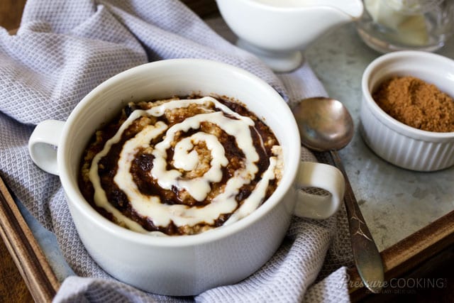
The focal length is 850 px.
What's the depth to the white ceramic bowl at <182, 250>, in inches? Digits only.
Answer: 15.5
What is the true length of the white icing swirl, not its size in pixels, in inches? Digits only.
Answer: 3.8
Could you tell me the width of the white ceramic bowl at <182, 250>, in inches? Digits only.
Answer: 6.1
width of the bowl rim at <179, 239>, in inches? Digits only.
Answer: 4.5
